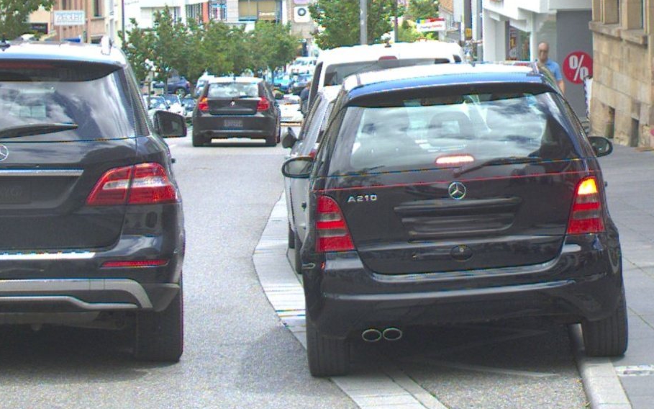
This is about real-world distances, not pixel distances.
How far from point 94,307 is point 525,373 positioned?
2331 mm

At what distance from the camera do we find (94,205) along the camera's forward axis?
12.3m

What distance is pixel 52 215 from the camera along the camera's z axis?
12147 mm

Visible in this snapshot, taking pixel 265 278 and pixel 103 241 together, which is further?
pixel 265 278

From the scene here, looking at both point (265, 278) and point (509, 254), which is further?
point (265, 278)

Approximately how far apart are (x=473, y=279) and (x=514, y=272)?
0.21 meters

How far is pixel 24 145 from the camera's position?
12.2 m

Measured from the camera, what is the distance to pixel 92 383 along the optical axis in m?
12.5

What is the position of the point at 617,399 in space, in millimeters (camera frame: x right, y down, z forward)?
(1341, 893, 11411)

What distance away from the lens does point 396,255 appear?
1240cm

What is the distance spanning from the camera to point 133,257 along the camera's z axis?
12.2m

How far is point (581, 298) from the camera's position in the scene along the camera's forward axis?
12.4 metres

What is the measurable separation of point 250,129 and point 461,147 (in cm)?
3680

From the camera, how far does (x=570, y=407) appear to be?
1145 centimetres

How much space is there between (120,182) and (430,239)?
5.19 feet

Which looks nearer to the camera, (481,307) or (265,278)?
(481,307)

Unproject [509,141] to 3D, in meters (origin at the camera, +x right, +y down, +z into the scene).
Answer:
(1.00, -0.34, 13.52)

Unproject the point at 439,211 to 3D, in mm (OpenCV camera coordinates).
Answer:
(552, 34, 12163)

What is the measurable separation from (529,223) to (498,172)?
32 cm

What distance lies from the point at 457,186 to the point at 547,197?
45cm

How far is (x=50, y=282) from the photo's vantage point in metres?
12.0
